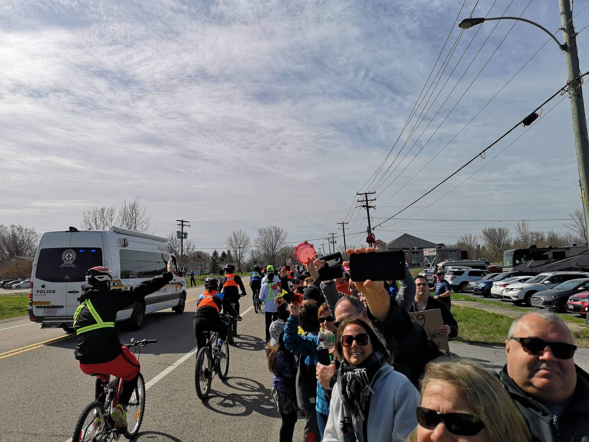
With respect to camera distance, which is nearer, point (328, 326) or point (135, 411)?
point (328, 326)

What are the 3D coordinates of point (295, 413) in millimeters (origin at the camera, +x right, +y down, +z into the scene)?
(13, 1904, 3865)

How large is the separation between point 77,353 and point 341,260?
3.04 metres

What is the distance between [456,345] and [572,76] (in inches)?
273

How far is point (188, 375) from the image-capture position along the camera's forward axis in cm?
725

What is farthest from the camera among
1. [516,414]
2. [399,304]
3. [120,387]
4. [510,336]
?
[120,387]

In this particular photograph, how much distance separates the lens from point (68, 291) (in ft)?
36.1

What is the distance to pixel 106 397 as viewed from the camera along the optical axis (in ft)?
14.0

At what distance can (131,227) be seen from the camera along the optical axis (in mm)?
38396

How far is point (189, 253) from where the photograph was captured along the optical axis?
244 ft

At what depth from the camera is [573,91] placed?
9.17 m

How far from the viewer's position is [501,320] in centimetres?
1315

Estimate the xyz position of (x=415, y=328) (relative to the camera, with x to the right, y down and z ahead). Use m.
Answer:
(0.70, 0.62, 2.25)

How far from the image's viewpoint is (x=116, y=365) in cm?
423

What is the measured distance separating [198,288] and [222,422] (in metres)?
34.5

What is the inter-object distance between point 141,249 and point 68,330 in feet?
10.9

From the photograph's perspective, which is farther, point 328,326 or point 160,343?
point 160,343

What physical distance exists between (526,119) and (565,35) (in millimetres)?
2047

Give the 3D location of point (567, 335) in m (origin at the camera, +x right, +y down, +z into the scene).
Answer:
(1.25, 0.53, 1.79)

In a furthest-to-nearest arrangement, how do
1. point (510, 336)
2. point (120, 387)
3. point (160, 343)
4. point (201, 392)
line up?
point (160, 343) > point (201, 392) > point (120, 387) > point (510, 336)

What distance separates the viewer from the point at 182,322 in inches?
555

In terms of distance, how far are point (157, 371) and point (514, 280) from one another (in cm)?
2222

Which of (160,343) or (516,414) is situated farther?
(160,343)
